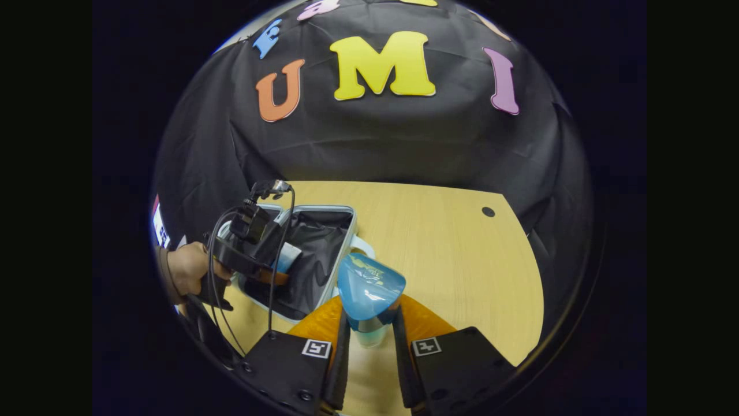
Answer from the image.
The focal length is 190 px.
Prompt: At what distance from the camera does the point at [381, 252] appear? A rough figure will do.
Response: Roughly 44 centimeters

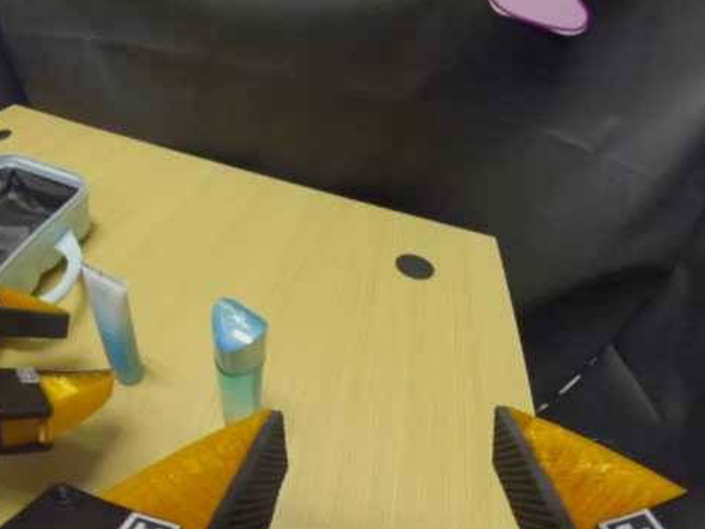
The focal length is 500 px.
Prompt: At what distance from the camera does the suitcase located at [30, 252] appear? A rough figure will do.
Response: Roughly 42 centimeters

